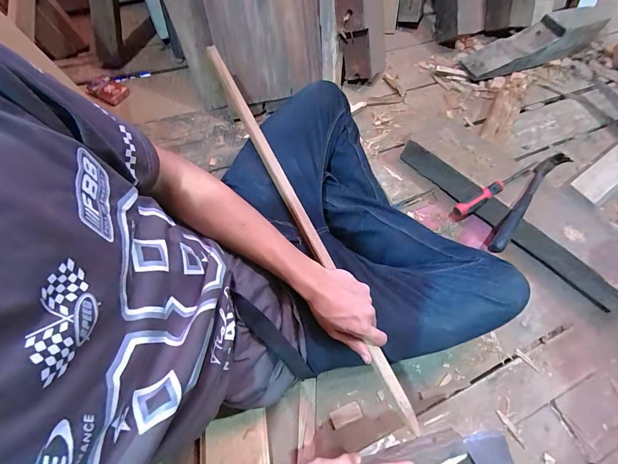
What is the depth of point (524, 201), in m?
0.63
